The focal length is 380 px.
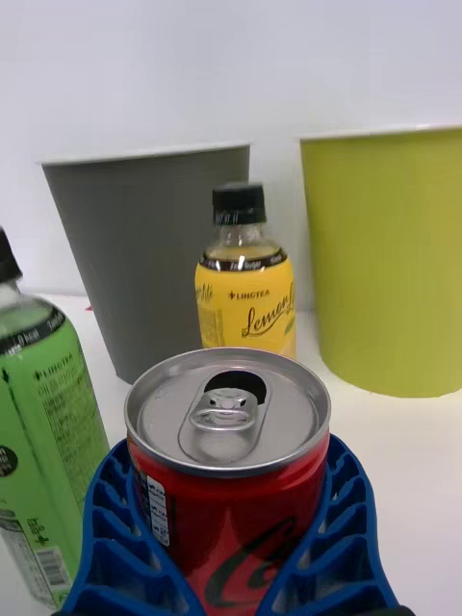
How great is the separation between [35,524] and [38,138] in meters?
0.552

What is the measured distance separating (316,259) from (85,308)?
16.53 inches

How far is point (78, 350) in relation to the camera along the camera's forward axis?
17.9 cm

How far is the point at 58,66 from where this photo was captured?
0.502 metres

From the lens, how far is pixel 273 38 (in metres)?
0.415

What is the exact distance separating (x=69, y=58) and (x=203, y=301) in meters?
0.464

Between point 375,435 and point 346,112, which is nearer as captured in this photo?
point 375,435

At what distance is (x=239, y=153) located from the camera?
12.78 inches

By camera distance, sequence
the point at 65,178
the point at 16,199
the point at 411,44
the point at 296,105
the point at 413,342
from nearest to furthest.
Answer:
the point at 65,178 → the point at 413,342 → the point at 411,44 → the point at 296,105 → the point at 16,199

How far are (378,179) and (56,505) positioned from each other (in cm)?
28.4

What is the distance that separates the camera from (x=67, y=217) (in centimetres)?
32.5

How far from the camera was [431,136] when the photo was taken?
0.802 feet

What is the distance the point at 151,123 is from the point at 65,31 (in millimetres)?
155

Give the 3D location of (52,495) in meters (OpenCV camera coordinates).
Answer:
(-0.083, 0.088, 0.176)

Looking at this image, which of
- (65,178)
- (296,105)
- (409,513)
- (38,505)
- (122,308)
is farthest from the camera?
(296,105)

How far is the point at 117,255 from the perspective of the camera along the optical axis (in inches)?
12.75

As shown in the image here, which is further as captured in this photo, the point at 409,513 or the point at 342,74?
the point at 342,74

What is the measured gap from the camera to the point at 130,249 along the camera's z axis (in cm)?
31.9

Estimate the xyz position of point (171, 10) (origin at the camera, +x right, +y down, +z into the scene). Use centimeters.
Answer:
(-6.7, -34.9, 43.5)

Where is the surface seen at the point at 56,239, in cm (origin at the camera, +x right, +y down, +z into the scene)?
(-29.4, -11.8, 63.7)

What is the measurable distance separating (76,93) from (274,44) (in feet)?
0.907

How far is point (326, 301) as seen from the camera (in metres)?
0.366

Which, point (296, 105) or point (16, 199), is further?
point (16, 199)
